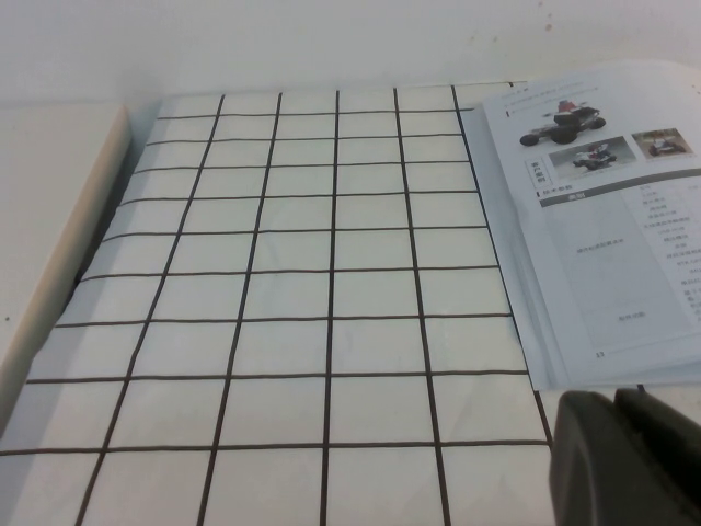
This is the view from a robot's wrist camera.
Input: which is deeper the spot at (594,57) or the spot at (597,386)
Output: The spot at (594,57)
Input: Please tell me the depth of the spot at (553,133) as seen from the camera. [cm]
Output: Approximately 47.3 cm
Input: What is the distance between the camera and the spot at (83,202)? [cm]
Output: Approximately 46.6 cm
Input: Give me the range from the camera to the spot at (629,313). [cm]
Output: Approximately 33.1 cm
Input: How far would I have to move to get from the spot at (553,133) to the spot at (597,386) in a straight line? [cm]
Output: Approximately 22.2 cm
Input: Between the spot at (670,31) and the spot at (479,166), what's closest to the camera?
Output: The spot at (479,166)
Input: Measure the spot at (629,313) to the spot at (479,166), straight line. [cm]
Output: Approximately 18.0 cm
